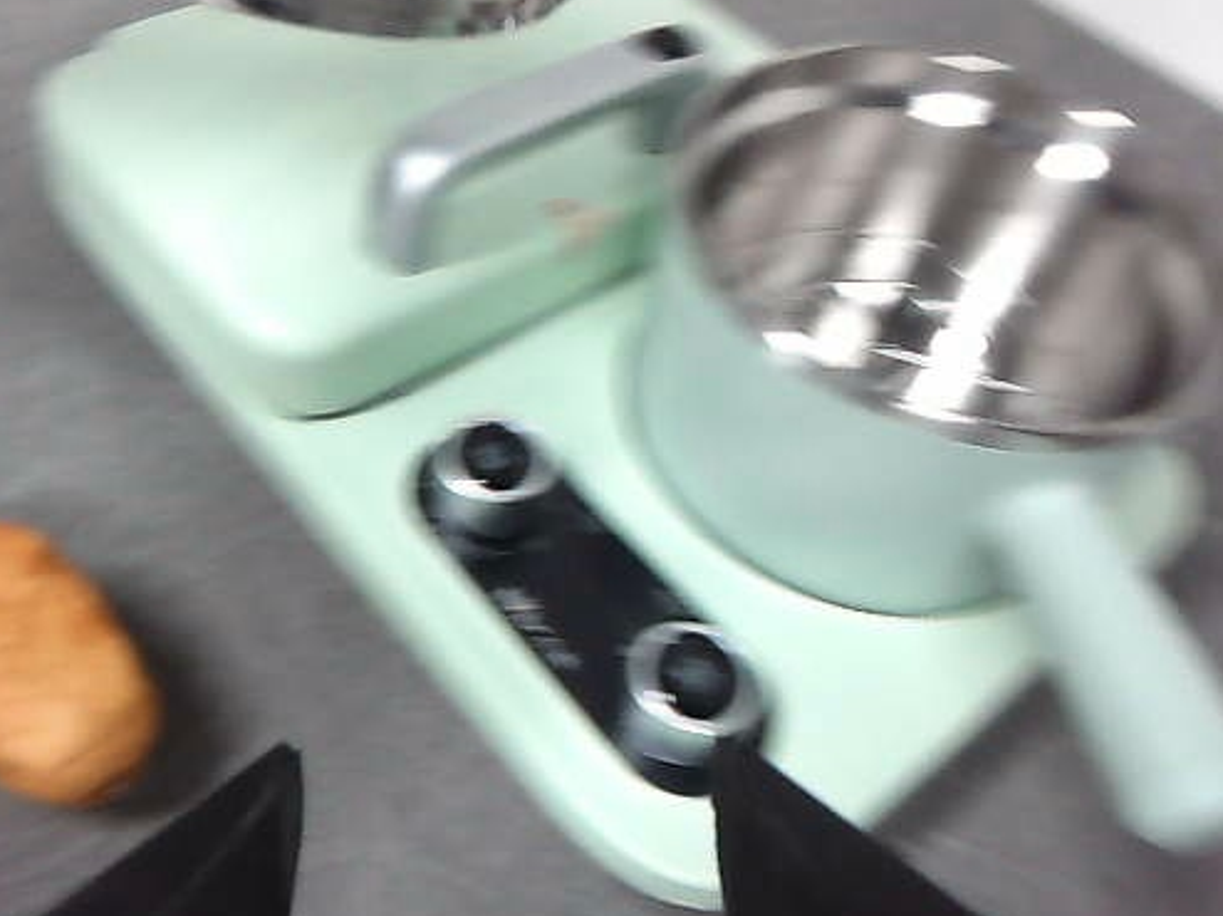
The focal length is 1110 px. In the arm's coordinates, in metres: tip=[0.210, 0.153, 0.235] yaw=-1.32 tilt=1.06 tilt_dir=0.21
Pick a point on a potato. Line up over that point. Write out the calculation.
Potato: pixel (23, 662)
Going straight down, the gripper lands: below the image
Offset right in the image: about -0.120 m
Offset up in the image: about 0.107 m
Image right, in the arm's axes = (cos(yaw), sin(yaw)) = (cos(-1.32), sin(-1.32)) = (0.248, -0.969)
Image up, in the arm's axes = (-sin(yaw), cos(yaw)) = (0.969, 0.248)
Move = offset right * image right + offset up * image up = -0.120 * (0.248, -0.969) + 0.107 * (0.969, 0.248) = (0.074, 0.143) m
Goal = tip + move = (0.210, 0.153) + (0.074, 0.143) = (0.284, 0.296) m
Length of the move = sqrt(0.074^2 + 0.143^2) = 0.161 m
Lined up to begin with (within 0.02 m)? 0.161 >= 0.02, so no
